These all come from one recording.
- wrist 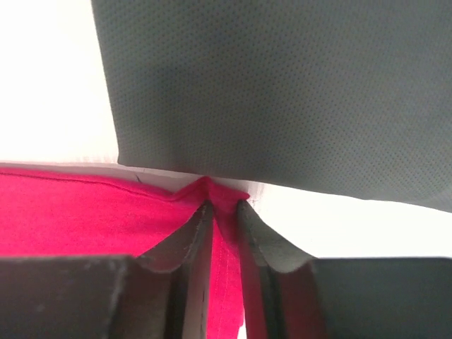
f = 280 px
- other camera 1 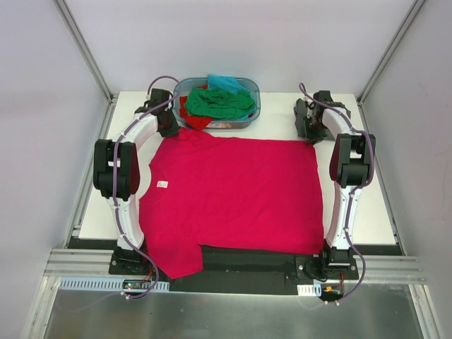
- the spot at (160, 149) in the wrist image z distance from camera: 0.108 m
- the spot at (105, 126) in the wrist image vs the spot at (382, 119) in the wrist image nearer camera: The spot at (382, 119) in the wrist image
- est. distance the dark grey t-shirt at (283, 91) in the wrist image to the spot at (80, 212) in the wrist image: 0.121 m
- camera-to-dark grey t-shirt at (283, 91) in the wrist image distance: 0.087 m
